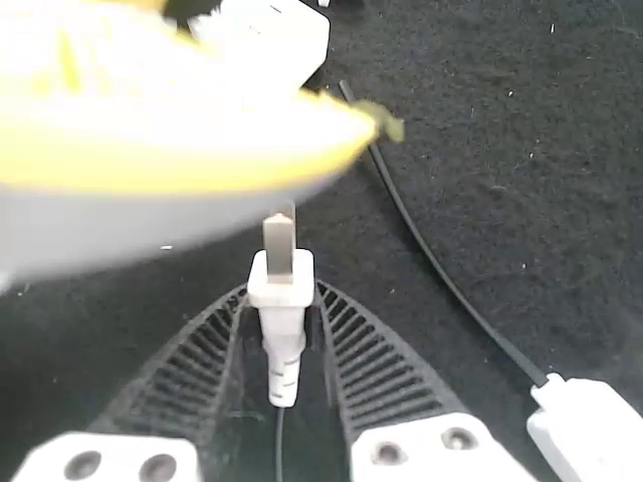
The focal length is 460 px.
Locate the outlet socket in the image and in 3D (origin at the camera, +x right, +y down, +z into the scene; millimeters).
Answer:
(593,432), at (90, 64, 147)

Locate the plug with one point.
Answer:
(282,290)

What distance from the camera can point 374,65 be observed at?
0.616ft

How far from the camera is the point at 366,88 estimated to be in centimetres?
18.5

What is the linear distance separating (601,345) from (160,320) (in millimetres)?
163

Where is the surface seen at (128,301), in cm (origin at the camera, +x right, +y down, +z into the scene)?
(-6.5, 2.3, 15.8)

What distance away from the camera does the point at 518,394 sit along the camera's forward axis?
0.543ft

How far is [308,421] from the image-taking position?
0.16m

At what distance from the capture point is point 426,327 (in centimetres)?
16.7

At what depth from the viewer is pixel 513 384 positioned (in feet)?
0.54

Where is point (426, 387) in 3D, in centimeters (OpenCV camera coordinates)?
(2.2, 3.0, 9.0)

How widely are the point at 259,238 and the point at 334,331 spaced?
6.9cm

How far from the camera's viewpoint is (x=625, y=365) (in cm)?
17.2

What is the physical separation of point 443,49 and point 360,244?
0.09m

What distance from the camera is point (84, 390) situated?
151 mm

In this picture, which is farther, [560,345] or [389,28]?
[389,28]

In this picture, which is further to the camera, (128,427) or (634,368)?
(634,368)

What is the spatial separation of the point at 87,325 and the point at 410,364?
0.11 metres

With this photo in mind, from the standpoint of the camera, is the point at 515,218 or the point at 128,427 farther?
the point at 515,218
